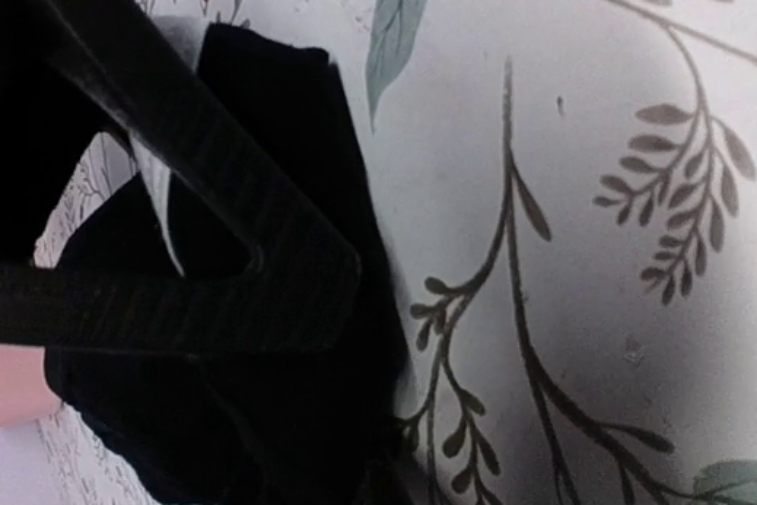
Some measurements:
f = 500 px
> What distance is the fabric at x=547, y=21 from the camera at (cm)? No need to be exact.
6 cm
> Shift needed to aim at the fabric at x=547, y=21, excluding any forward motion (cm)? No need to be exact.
right 3 cm; up 8 cm
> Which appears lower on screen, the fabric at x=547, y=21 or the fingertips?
the fingertips
